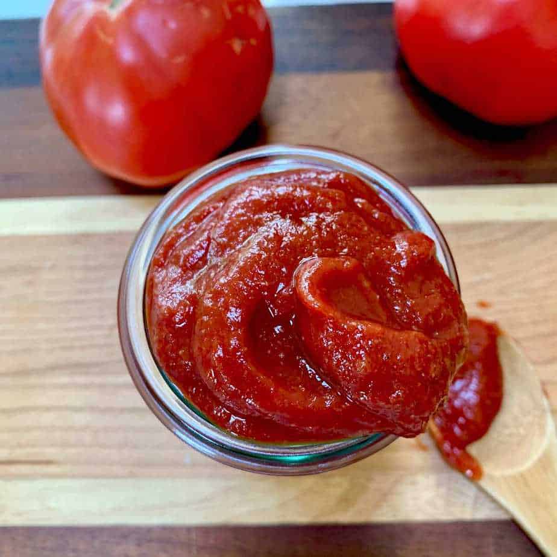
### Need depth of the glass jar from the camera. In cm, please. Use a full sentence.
The glass jar lies at roughly 22.7 centimetres from the camera.

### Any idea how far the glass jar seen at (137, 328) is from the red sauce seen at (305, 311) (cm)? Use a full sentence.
The glass jar seen at (137, 328) and the red sauce seen at (305, 311) sit about 5.2 centimetres from each other.

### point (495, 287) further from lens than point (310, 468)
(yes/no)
yes

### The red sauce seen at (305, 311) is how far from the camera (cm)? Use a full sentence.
The red sauce seen at (305, 311) has a depth from the camera of 19.6 centimetres.

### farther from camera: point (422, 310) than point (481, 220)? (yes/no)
no

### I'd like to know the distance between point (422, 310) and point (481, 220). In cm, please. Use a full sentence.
The direct distance between point (422, 310) and point (481, 220) works out to 8.3 centimetres.

